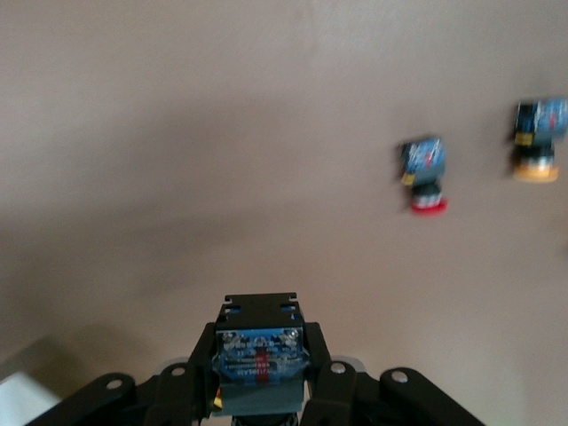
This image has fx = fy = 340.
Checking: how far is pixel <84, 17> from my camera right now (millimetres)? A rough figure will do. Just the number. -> 298
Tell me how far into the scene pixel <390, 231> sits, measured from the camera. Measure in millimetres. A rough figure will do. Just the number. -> 397
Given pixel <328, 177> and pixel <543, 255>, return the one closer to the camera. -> pixel <328, 177>
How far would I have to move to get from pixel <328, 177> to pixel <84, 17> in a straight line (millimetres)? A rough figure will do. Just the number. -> 268
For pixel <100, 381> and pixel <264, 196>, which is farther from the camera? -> pixel <264, 196>
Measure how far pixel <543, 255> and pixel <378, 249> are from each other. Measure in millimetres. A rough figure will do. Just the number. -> 212
